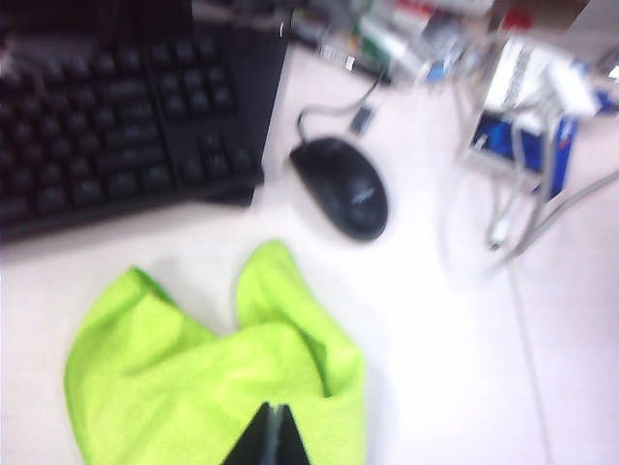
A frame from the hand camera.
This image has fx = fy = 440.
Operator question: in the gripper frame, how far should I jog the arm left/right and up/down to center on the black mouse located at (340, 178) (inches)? Shift 1.0 in to the right and 2.2 in down.
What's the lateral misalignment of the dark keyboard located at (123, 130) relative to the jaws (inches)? About 5.6 in to the left, I think.
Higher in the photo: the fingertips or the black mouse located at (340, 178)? The black mouse located at (340, 178) is higher in the photo.
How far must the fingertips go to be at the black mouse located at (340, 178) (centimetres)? Around 28.3 cm, I'd say.
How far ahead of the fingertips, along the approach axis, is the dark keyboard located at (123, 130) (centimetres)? 26.6 cm or so.
